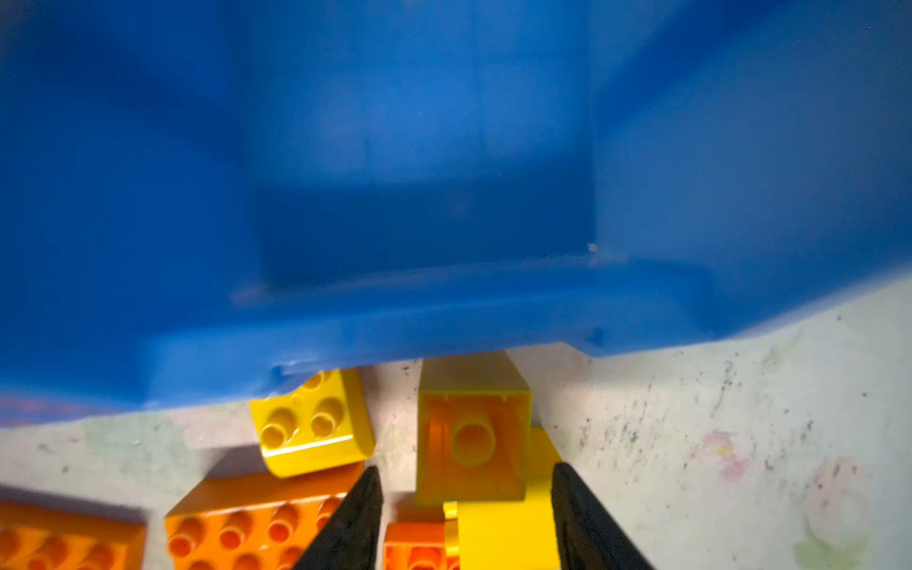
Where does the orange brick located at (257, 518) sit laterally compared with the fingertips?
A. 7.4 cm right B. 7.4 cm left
B
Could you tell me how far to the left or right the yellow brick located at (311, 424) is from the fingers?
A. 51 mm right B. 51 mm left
B
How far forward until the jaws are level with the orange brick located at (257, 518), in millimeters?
7 mm
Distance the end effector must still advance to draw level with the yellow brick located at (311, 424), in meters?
0.016 m
